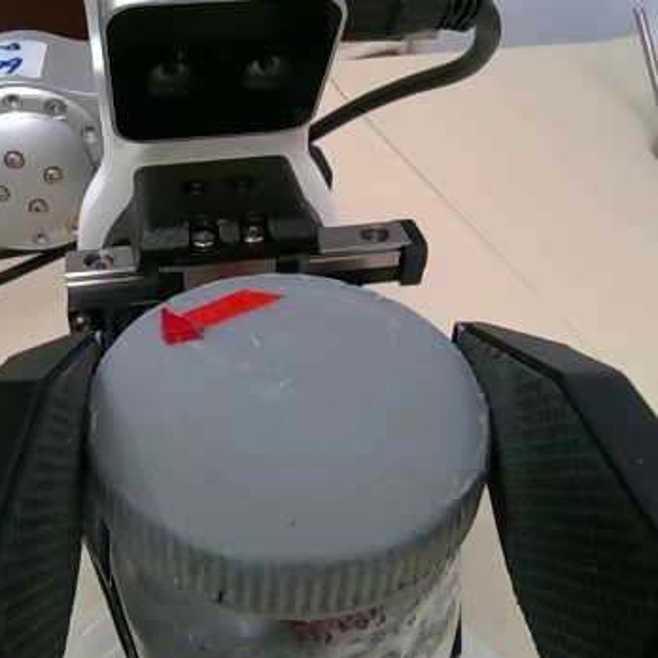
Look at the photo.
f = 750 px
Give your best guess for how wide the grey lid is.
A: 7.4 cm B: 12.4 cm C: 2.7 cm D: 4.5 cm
D
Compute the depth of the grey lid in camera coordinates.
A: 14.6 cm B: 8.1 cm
B
